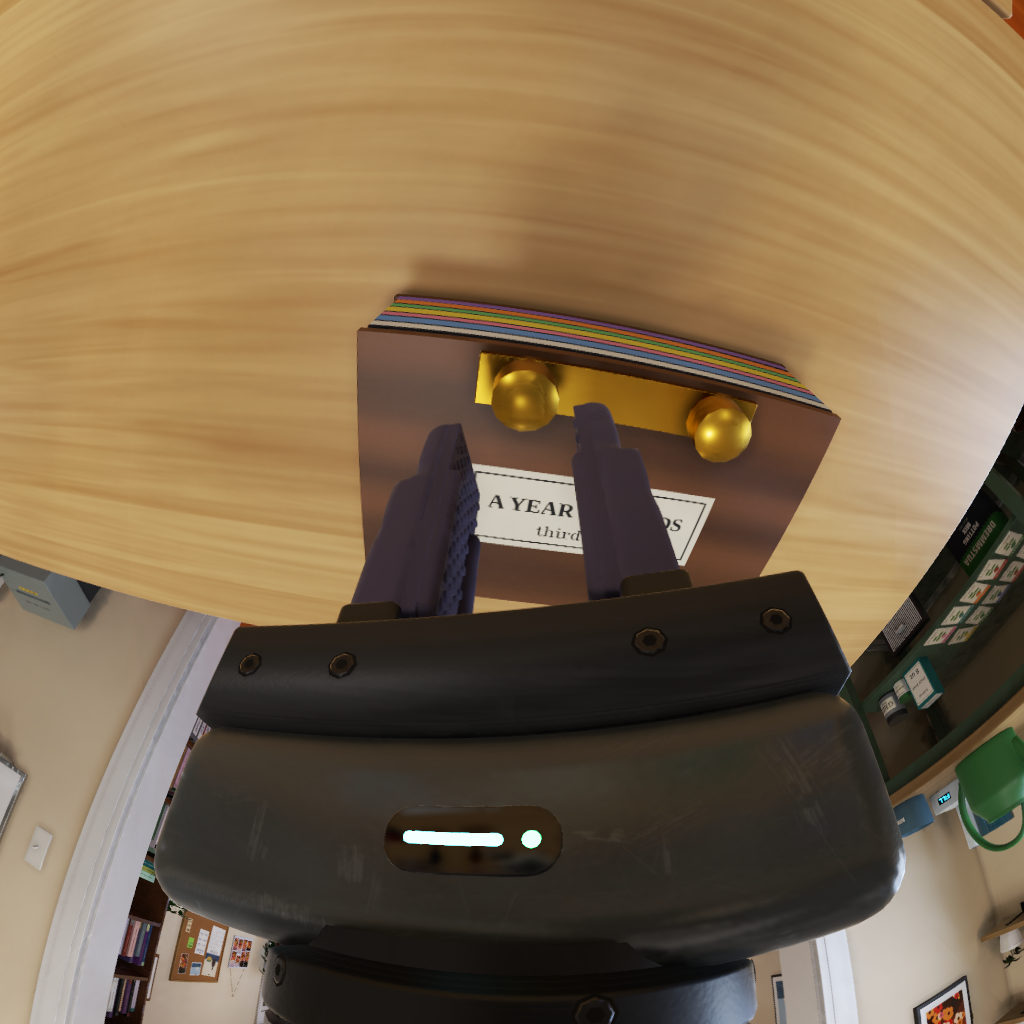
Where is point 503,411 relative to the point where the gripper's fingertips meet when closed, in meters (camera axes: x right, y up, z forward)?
(-0.007, 0.018, 0.023)

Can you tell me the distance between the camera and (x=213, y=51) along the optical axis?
0.140 metres

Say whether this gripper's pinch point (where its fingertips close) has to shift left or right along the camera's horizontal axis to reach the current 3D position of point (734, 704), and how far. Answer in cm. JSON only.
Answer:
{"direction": "right", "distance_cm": 2.3}

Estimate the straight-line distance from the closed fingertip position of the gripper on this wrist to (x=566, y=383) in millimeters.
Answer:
52

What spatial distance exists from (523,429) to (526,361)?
1.01 inches

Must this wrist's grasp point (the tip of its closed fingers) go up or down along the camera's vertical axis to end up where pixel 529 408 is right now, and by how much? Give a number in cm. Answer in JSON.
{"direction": "up", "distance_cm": 1.9}

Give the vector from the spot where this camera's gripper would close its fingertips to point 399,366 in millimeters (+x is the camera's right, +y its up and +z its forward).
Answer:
(-50, 41, 38)

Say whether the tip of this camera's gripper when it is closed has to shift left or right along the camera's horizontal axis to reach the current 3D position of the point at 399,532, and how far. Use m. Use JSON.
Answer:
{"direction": "left", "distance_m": 0.028}

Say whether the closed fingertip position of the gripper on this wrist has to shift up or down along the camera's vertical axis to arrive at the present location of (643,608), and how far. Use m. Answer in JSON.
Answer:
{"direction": "down", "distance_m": 0.032}

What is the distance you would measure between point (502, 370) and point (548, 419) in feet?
0.082

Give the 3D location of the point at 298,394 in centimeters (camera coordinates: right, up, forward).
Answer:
(-12.9, 7.1, 27.1)

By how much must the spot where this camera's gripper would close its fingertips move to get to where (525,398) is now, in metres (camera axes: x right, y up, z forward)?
(0.001, 0.022, 0.019)

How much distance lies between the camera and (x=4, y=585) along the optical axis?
3.978 ft

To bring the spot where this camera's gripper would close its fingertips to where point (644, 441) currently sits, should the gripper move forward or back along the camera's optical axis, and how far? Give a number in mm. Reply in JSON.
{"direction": "forward", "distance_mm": 55}

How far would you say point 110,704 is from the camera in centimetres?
103.6

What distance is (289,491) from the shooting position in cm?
31.6

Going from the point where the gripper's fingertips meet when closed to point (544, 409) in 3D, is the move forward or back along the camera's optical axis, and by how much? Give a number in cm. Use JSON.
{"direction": "forward", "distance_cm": 2.1}

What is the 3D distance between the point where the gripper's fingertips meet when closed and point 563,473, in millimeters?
70

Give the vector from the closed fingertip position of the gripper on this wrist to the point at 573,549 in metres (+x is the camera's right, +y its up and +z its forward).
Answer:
(0.027, -0.038, 0.094)

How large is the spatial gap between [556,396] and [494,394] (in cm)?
2.2
